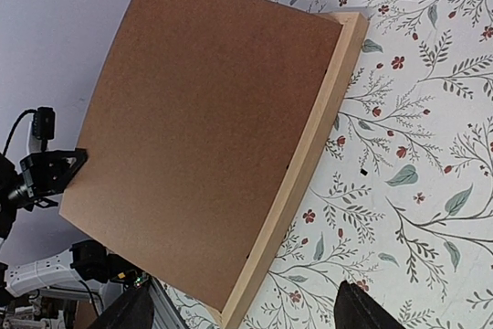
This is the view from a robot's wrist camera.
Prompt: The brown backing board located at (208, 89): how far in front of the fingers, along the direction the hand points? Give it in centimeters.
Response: 31.7

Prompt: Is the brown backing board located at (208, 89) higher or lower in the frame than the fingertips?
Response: higher

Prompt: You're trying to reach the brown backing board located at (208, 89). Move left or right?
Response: left

